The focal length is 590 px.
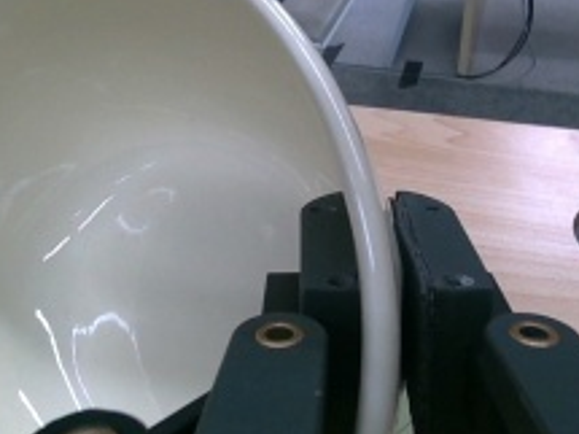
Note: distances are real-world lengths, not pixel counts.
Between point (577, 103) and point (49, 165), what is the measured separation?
1494mm

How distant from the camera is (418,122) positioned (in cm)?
36.9

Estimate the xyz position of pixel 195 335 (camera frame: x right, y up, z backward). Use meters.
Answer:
(-0.024, -0.031, -0.155)

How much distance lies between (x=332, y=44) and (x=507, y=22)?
0.50m

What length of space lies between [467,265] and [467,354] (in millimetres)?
11

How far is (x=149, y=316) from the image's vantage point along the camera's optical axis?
15.9 centimetres

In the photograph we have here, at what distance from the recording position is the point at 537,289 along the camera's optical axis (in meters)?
0.27

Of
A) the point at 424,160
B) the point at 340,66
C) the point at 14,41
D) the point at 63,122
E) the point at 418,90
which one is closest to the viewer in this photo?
the point at 14,41

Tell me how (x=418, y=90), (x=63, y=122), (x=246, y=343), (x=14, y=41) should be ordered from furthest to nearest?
(x=418, y=90)
(x=63, y=122)
(x=14, y=41)
(x=246, y=343)

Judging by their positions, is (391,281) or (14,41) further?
(14,41)

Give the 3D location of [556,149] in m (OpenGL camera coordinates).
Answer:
(0.157, 0.040, -0.335)

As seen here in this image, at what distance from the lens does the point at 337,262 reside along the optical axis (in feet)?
0.26

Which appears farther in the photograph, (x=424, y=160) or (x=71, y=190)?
(x=424, y=160)

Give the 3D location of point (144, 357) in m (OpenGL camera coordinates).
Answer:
(-0.039, -0.038, -0.162)

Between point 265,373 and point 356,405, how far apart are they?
0.060 ft

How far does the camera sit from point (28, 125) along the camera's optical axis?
15.6 cm

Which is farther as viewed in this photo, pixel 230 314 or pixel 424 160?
pixel 424 160

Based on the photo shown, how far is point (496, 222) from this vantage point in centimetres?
29.9

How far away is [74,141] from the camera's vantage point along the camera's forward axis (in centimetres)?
16.0

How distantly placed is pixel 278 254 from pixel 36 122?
73 mm

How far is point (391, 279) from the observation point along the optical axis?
2.94 inches

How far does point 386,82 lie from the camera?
5.083 feet

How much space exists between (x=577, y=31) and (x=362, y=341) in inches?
73.50
